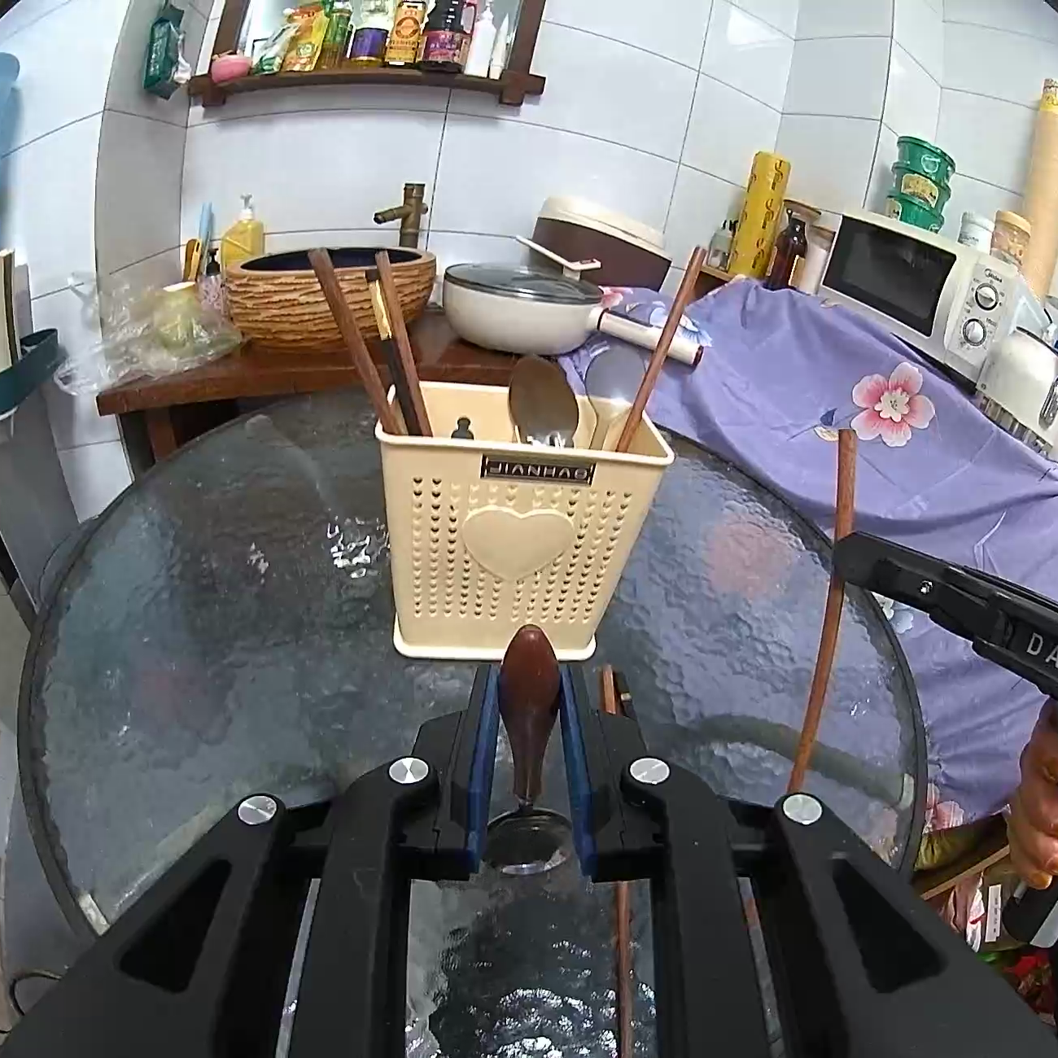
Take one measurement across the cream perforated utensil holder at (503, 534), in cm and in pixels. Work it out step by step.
Real size ~ 13.1 cm
Edge pixels: (387, 517), (639, 531)
Apparent size = sqrt((639 - 387)**2 + (531 - 517)**2) = 252 px
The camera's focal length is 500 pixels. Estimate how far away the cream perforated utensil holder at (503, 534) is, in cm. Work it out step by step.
Depth = focal length * real size / apparent size = 500 * 13.1 / 252 = 26.0 cm
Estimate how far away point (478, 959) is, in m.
0.175
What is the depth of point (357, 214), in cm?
87.6
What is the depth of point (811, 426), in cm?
74.8
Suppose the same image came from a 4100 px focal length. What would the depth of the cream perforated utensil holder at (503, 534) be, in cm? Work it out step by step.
Depth = focal length * real size / apparent size = 4100 * 13.1 / 252 = 213.1 cm
